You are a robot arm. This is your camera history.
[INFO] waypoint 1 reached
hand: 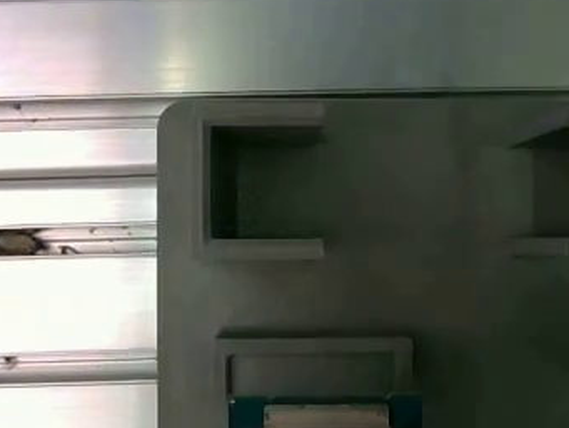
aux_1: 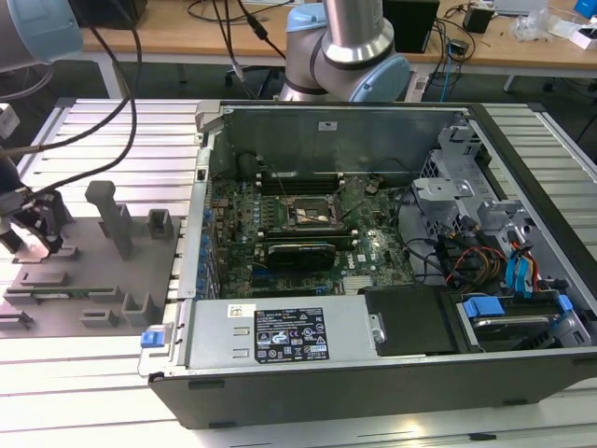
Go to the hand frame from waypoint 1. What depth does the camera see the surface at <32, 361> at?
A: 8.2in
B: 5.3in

A

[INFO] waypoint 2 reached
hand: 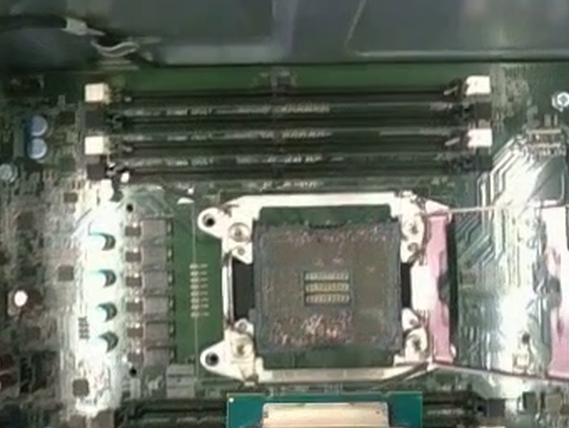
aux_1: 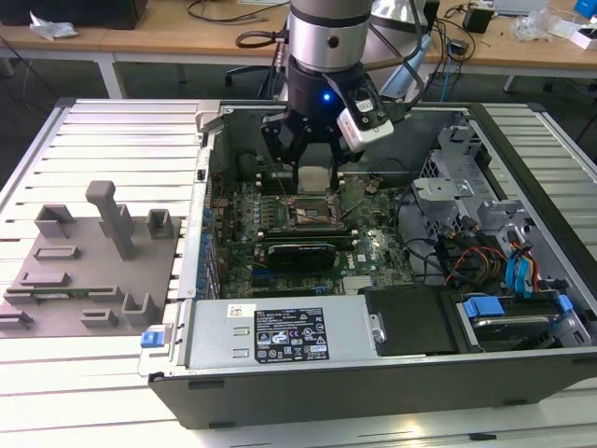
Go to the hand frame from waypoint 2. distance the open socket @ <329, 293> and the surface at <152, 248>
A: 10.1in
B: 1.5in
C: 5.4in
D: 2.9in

D

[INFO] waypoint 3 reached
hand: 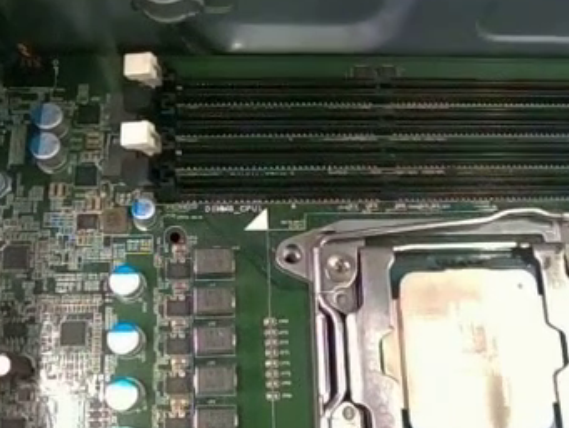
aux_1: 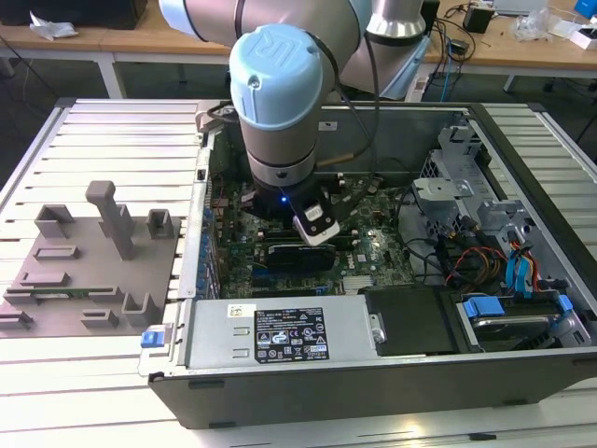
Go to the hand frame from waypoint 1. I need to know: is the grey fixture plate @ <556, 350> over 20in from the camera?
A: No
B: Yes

A

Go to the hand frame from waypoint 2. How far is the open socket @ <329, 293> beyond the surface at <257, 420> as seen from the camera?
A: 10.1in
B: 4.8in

B

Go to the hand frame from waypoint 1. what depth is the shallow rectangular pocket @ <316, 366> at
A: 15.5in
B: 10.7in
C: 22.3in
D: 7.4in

D

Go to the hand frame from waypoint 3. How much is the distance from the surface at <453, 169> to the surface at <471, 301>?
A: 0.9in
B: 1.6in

B

